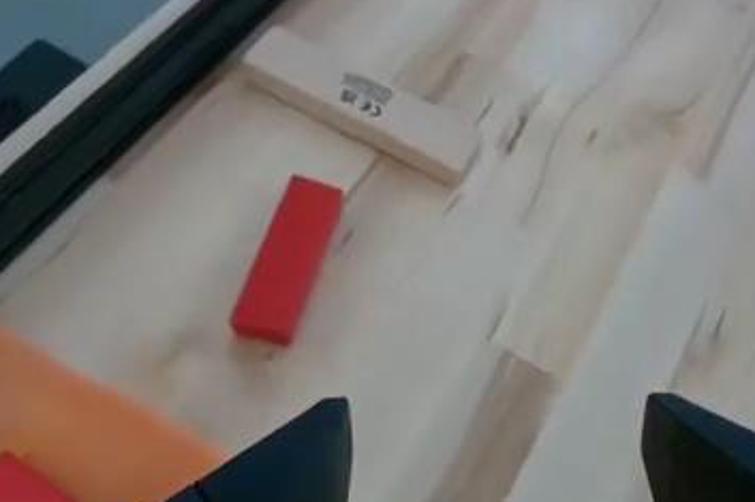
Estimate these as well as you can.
How far should you strafe to line up with the red block located at [281, 280]?
left 74 millimeters
How far should you strafe to line up with the wood block located at [379, 116]?
left 37 millimeters
Measured only along the gripper's pointing direction, how far away from the fingertips is the wood block located at [379, 116]?
about 254 millimeters
how far ahead of the gripper tips is the red block located at [281, 280] along its axis
about 180 millimeters
